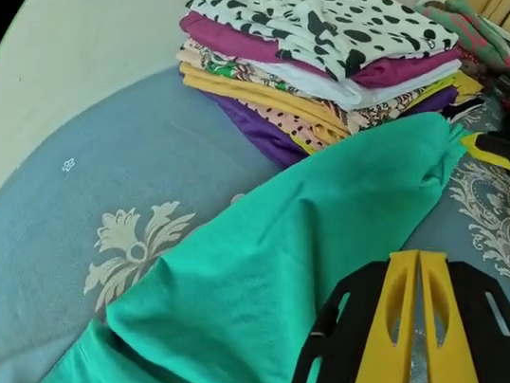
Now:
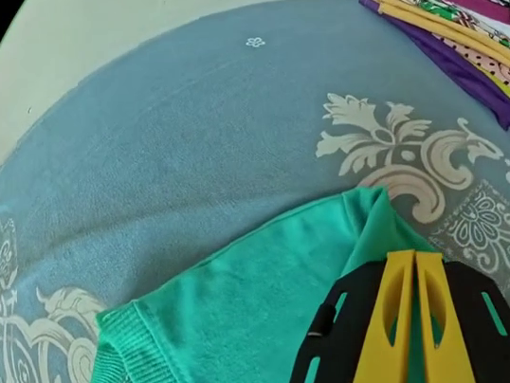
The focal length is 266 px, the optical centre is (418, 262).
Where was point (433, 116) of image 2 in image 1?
[200, 205]
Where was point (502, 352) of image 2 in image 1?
on the gripper
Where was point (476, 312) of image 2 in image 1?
on the gripper
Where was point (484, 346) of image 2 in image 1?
on the gripper
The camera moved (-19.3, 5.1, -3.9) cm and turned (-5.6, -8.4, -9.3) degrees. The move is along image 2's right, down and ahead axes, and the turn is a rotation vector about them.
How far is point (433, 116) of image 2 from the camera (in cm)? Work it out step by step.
Match in image 1: (200, 205)
Lens distortion: too large to triangulate
Estimated depth: about 27.6 cm
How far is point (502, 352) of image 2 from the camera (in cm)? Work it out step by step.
Match in image 1: it moves with the camera, so can't triangulate
Estimated depth: about 7.7 cm
